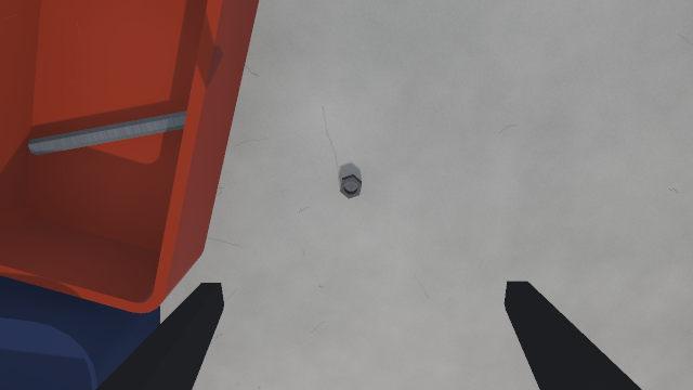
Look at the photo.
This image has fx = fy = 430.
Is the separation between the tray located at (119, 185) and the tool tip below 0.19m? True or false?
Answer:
true
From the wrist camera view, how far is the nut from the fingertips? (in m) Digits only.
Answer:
0.089
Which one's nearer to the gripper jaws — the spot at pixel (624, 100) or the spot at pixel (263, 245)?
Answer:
spot at pixel (263, 245)
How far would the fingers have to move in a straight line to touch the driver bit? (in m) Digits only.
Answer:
0.146
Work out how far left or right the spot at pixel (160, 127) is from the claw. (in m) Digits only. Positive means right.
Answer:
-0.091
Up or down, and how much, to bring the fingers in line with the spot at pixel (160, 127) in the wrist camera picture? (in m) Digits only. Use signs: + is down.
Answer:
-0.029
